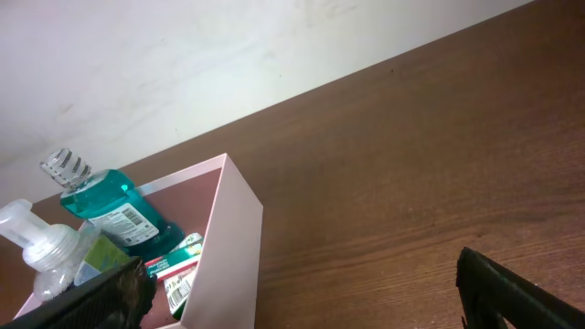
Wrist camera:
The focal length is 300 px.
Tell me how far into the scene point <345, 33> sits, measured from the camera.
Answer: approx. 0.545 m
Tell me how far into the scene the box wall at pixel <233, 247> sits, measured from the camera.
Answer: approx. 0.274 m
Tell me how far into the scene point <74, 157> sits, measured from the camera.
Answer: approx. 0.306 m
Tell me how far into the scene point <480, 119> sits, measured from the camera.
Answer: approx. 0.346 m
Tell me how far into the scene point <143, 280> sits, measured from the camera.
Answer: approx. 0.089 m
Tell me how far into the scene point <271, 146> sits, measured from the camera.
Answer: approx. 0.495 m
